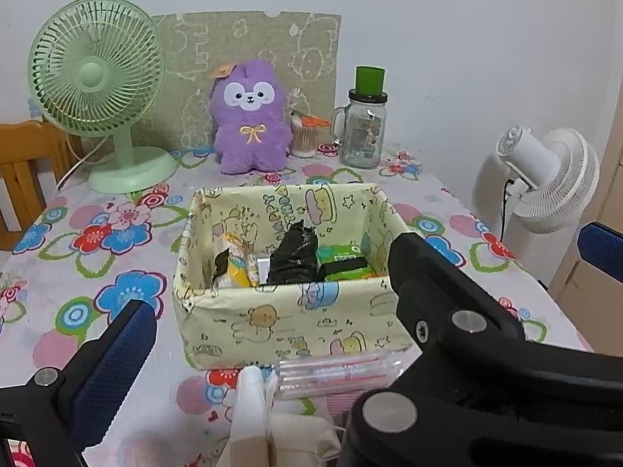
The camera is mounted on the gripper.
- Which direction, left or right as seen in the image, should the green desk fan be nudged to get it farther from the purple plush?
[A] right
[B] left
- B
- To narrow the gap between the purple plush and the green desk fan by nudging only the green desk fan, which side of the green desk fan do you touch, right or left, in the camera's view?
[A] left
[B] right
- A
